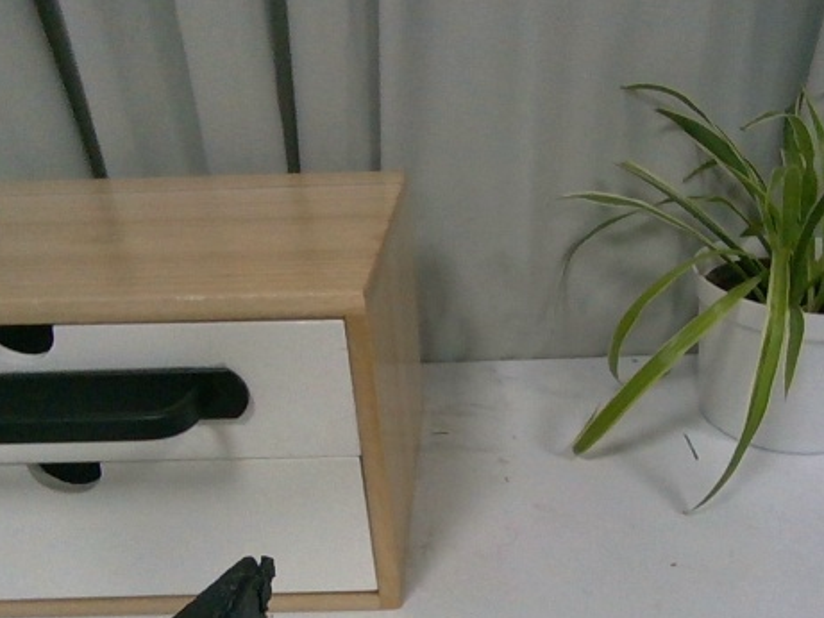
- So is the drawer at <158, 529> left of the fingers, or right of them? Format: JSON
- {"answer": "left"}
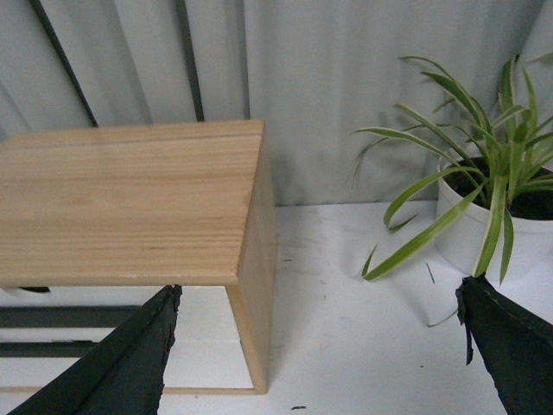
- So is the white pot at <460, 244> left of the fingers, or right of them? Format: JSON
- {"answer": "right"}
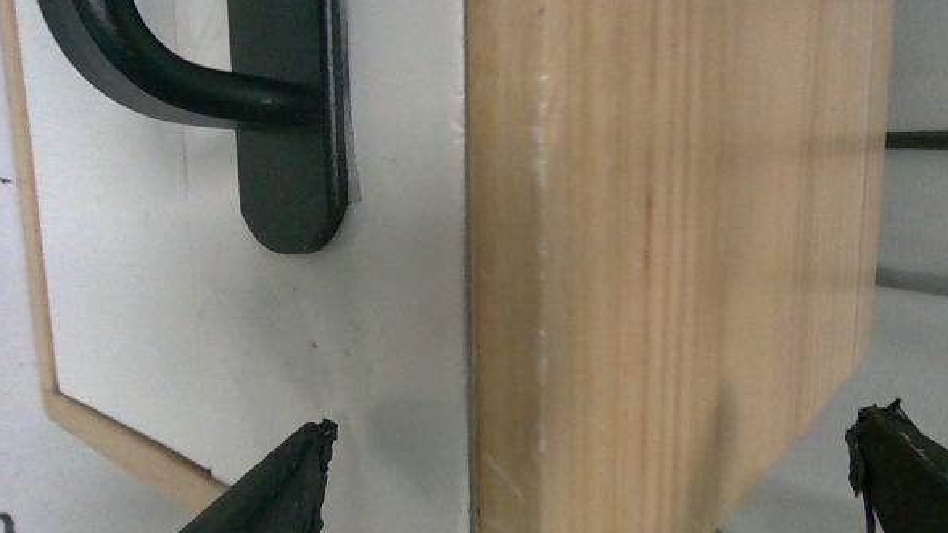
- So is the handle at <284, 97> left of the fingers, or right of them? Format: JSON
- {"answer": "left"}
